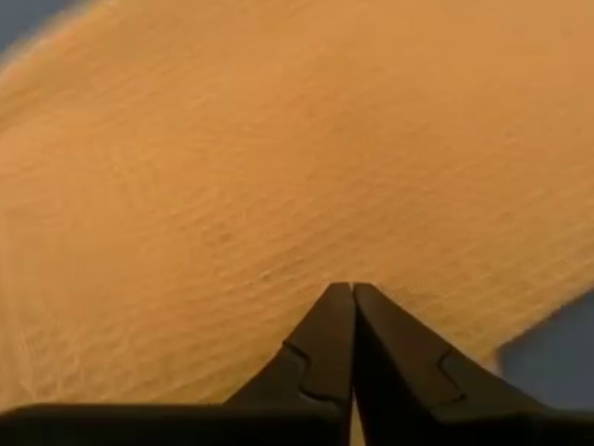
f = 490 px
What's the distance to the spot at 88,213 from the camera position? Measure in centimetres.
Approximately 14.2 centimetres.
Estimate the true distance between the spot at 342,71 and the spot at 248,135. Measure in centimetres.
That's roughly 3.1 centimetres.
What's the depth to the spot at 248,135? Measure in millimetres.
137 millimetres.
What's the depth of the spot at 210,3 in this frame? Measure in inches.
Roughly 5.8 inches.
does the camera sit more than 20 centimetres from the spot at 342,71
Nope
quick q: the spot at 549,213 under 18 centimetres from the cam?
Yep
